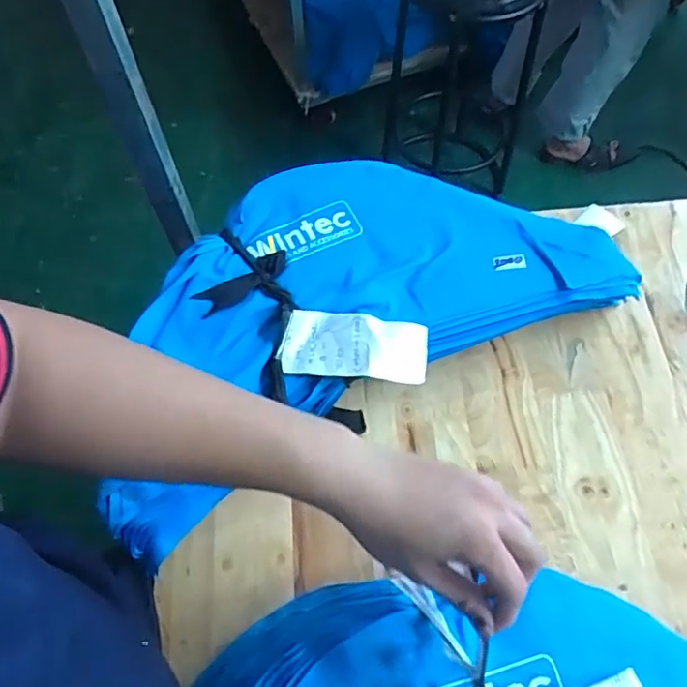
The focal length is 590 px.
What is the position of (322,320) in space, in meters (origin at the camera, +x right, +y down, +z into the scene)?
(-0.020, -0.022, 0.570)

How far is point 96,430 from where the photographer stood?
1.191 ft

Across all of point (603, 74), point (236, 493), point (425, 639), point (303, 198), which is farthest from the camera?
point (603, 74)

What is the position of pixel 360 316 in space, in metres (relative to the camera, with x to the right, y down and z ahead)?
(0.016, -0.026, 0.573)

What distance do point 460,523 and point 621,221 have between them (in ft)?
1.75

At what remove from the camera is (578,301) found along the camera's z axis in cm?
60.7

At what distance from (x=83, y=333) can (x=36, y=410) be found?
53mm

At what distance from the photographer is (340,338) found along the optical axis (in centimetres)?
56.2

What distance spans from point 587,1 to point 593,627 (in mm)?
1649

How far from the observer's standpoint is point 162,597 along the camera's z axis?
0.54 m

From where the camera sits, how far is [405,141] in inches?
80.91

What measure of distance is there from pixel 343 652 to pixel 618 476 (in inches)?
12.83

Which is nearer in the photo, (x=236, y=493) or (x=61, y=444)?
(x=61, y=444)

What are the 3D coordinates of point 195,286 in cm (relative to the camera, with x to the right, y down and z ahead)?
(-14.7, -5.6, 59.1)

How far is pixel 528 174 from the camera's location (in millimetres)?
1857

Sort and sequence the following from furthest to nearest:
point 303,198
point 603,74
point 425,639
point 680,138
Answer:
1. point 680,138
2. point 603,74
3. point 303,198
4. point 425,639

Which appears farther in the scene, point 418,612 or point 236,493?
point 236,493

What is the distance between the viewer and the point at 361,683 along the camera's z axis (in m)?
0.42

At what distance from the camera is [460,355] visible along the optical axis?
641 mm

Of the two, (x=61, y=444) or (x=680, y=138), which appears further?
(x=680, y=138)

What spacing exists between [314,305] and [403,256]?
0.11 meters

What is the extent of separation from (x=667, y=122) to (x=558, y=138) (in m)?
0.30

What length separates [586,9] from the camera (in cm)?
158.8
